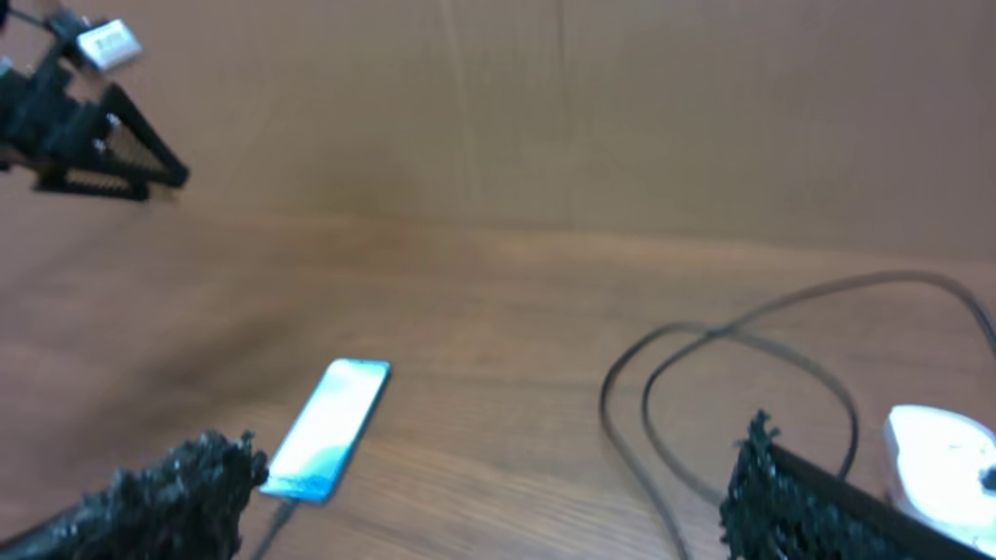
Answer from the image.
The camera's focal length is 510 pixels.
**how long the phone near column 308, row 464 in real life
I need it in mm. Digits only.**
157

